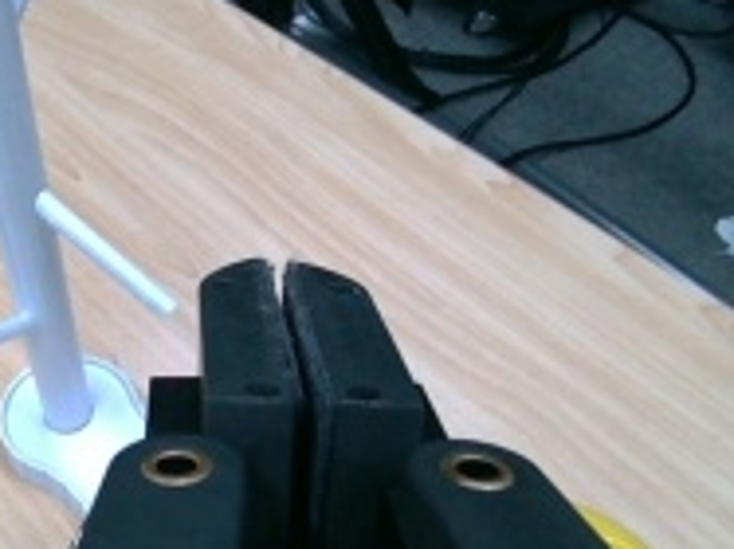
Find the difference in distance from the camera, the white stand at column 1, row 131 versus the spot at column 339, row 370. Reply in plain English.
The front-to-back separation from the spot at column 339, row 370 back to the white stand at column 1, row 131 is 13.3 centimetres.
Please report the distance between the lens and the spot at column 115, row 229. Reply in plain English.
Along the camera's viewing axis, the spot at column 115, row 229 is 42.6 centimetres out.
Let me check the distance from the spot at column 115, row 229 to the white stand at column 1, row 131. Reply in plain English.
Measured in 3D, the distance from the spot at column 115, row 229 to the white stand at column 1, row 131 is 21.1 centimetres.
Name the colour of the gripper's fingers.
The gripper's fingers are black.
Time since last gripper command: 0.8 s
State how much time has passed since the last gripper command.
0.8 s
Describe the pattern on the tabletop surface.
Light wood grain
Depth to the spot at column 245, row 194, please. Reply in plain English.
Seen from the camera, the spot at column 245, row 194 lies at a depth of 45.4 centimetres.
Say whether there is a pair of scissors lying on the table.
No, there are no scissors in view on the table.
